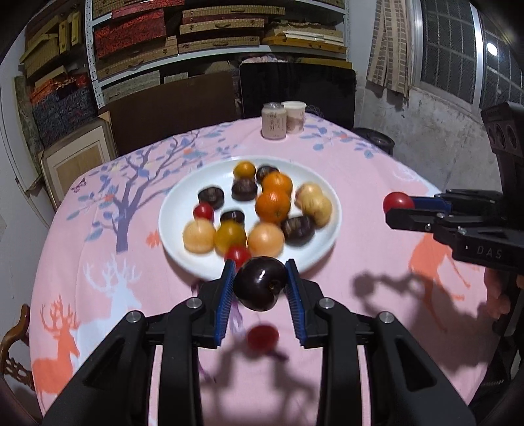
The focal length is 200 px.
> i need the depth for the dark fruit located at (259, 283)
101 mm from the camera.
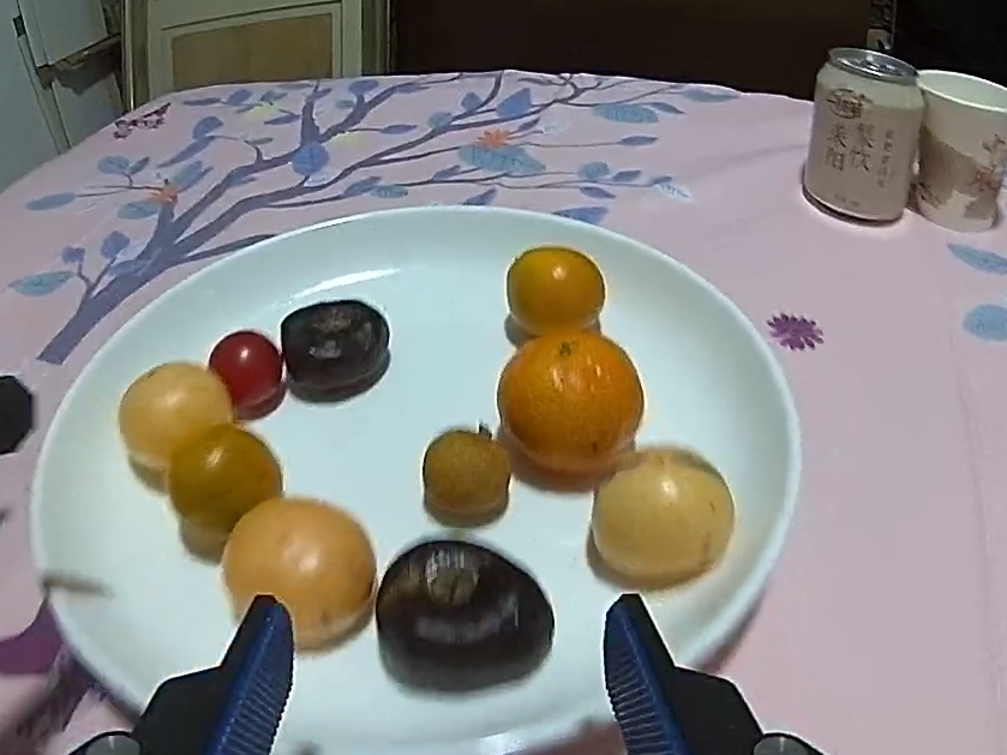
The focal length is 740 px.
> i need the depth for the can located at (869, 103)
320 mm from the camera.
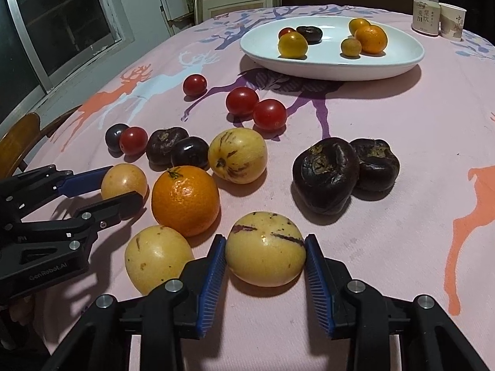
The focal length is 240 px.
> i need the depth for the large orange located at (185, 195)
131 mm from the camera.
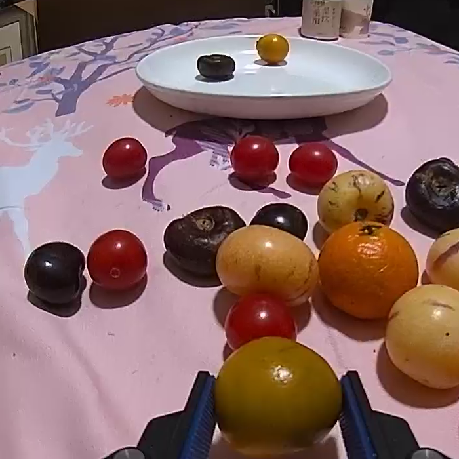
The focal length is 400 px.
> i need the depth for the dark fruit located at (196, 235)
192 mm from the camera.
